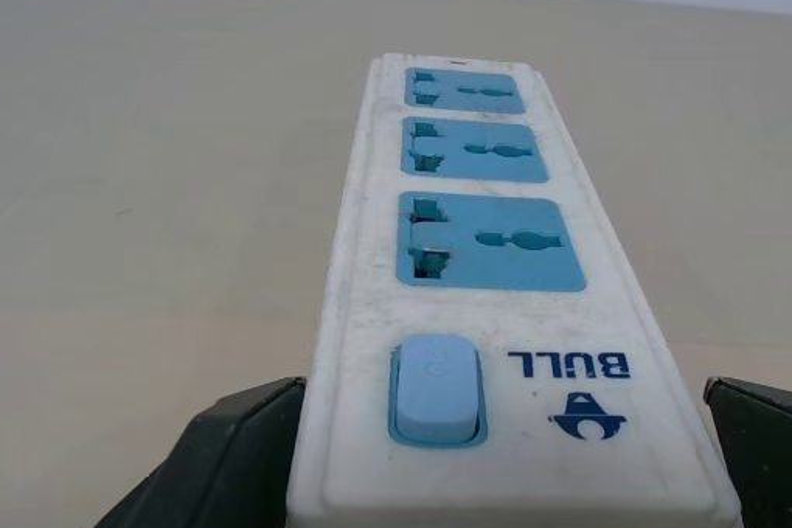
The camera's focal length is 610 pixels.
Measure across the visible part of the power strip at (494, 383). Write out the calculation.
Physical size: about 5.4 cm
Edge pixels: (313, 353), (701, 419)
Size in the image = sqrt((701 - 313)^2 + (419 - 353)^2) = 394 px
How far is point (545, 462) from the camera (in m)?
0.074
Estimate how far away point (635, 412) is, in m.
0.081
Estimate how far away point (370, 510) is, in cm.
6.9
